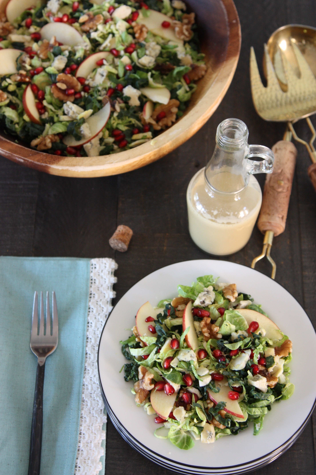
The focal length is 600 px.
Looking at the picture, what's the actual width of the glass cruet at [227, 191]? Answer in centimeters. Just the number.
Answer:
7.5
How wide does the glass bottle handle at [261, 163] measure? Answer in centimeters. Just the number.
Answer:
2.8
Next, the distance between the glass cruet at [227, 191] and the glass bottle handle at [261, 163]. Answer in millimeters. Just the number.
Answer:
43
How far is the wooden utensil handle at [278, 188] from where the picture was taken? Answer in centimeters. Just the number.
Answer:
66.3
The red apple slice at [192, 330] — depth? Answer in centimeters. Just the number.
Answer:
56.3
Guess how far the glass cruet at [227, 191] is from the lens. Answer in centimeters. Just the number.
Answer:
59.6
